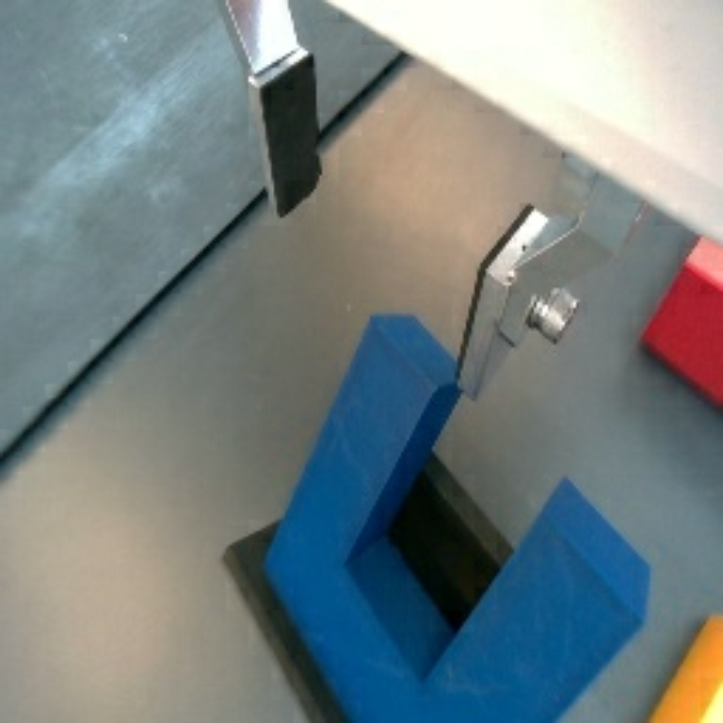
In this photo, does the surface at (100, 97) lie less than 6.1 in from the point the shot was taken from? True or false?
False
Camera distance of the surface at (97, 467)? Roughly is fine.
25 cm
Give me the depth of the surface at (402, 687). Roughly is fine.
15 cm
